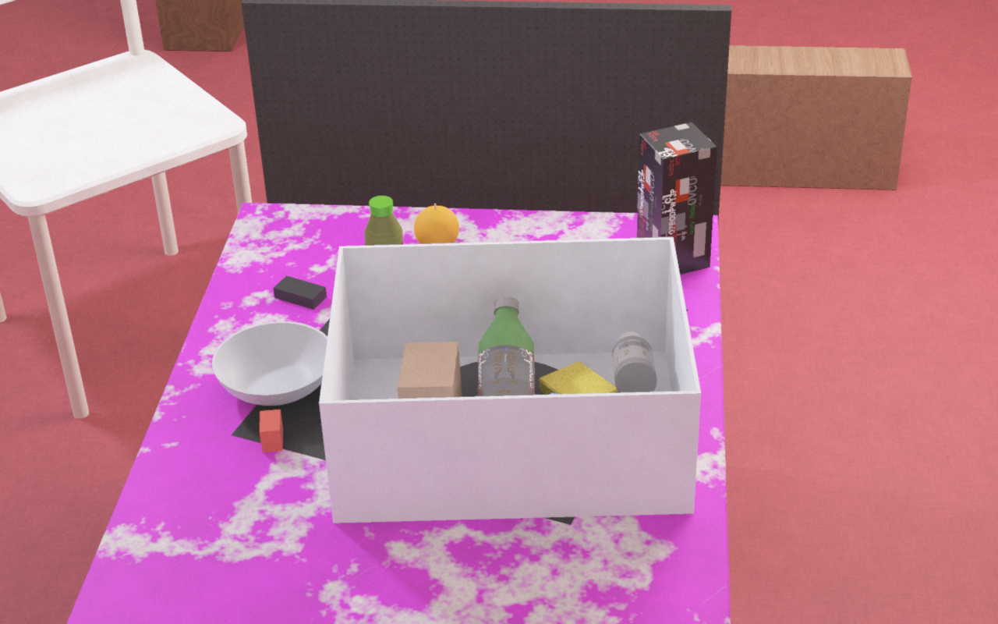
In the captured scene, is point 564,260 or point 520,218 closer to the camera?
point 564,260

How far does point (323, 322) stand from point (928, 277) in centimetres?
156.8

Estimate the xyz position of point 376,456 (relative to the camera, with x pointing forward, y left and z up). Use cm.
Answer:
(173.8, 13.2, -15.6)

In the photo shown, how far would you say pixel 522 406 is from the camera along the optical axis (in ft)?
5.578

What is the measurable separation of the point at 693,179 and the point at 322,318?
1.691ft

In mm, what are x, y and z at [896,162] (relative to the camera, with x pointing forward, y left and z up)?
(3459, -850, 320)

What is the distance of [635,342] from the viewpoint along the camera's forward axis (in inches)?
74.48

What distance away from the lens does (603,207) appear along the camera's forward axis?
2.494 m

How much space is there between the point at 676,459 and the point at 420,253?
415 millimetres

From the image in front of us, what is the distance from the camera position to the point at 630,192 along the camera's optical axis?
247.4 centimetres

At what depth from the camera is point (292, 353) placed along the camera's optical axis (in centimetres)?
203.0

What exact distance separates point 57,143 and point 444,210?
0.944 metres

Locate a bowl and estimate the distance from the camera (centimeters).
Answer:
(271, 363), 202.7 centimeters

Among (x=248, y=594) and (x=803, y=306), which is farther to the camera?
(x=803, y=306)

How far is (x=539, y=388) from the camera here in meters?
1.958

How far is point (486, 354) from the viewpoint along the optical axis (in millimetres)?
1868

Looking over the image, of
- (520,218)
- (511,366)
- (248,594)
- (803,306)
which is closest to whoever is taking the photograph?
(248,594)

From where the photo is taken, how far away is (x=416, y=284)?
1.967m

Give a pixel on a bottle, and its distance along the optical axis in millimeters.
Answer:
(633,364), 1841 millimeters
